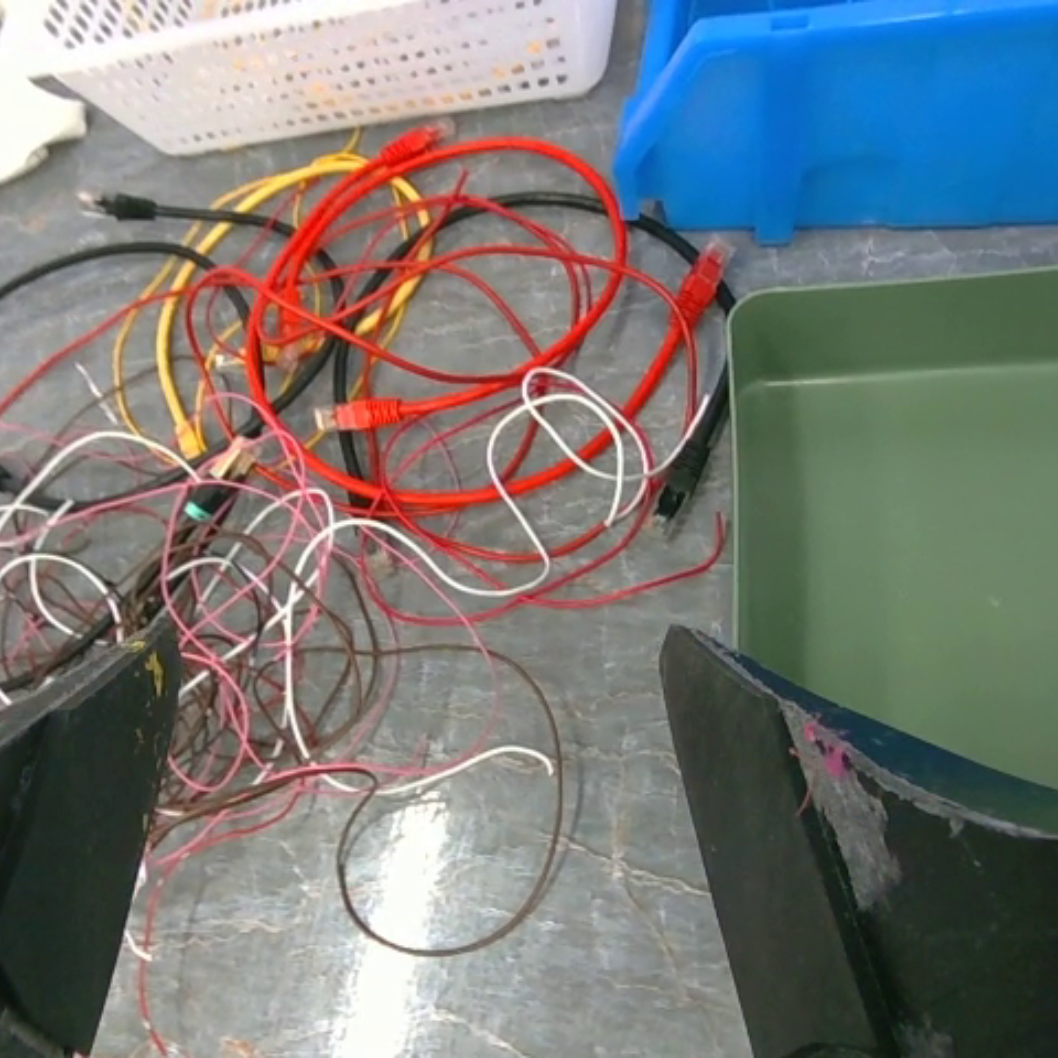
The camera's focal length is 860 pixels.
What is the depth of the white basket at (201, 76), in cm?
44.6
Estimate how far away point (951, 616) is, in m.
0.306
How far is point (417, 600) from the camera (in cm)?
37.1
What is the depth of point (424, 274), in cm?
44.0
